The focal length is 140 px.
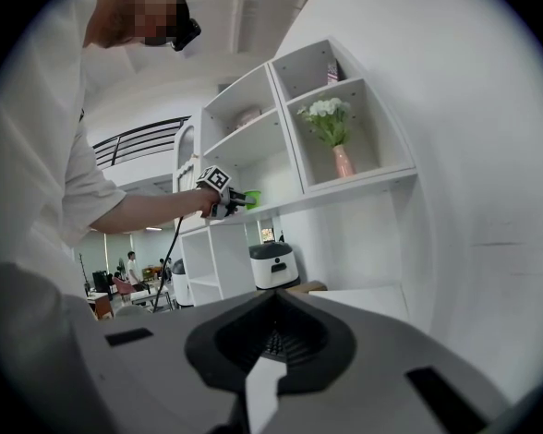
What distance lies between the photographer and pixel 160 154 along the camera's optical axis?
1.921 m

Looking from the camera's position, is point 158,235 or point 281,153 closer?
point 281,153

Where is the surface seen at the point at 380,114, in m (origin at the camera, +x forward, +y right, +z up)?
(0.266, 0.296, 0.284)

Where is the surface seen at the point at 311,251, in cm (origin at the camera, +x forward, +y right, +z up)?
(128.7, 38.6, -33.5)

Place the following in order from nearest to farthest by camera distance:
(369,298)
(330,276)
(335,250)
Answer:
(369,298), (335,250), (330,276)

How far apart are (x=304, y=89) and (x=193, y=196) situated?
0.739 m

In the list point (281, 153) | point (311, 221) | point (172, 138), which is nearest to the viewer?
point (281, 153)

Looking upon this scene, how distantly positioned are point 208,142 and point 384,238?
0.958 m

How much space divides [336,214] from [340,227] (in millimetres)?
89

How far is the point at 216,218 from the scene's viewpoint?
42.0 centimetres

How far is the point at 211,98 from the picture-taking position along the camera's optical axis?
96.85 inches

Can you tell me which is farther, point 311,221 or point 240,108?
point 311,221

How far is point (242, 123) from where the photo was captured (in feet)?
2.204

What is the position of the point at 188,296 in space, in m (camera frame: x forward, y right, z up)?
(1.060, -0.753, -0.720)

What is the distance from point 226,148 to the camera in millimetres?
560

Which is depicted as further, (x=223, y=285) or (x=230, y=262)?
(x=230, y=262)

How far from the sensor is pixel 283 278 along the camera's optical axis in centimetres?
131.4

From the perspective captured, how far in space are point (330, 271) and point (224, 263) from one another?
2.700ft

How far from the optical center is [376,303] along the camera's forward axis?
0.387 m

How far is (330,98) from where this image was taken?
34.0cm

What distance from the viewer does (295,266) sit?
1426 millimetres

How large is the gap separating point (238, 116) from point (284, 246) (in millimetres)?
1223

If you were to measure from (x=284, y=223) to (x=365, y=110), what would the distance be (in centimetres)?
164.7
